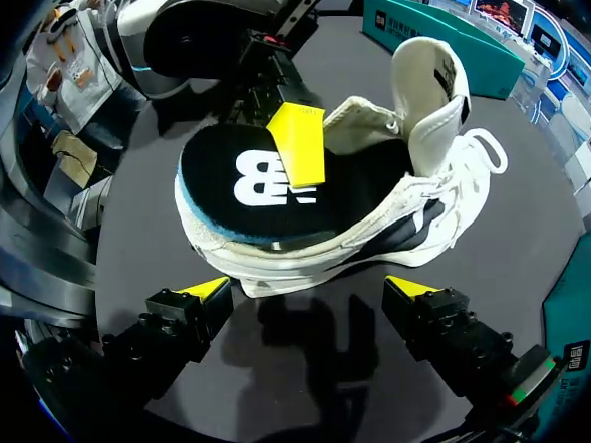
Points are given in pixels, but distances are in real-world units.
What distance is there between the spot at (148, 116) and the spot at (202, 84)? Use a full sentence. Between the spot at (148, 116) and the spot at (202, 84), the distance is 13.7 centimeters.
What's the distance from my viewpoint to the spot at (222, 336)? Use a full sentence. The distance between the lens and the spot at (222, 336) is 17.0 centimeters.
Give me the depth of the spot at (148, 116). Use a full sentence. The spot at (148, 116) appears at a camera distance of 33.2 centimeters.
Is the spot at (202, 84) or is the spot at (174, 161) the farther one from the camera? Use a full sentence. From the camera's viewpoint, the farther of the spot at (202, 84) and the spot at (174, 161) is the spot at (202, 84).
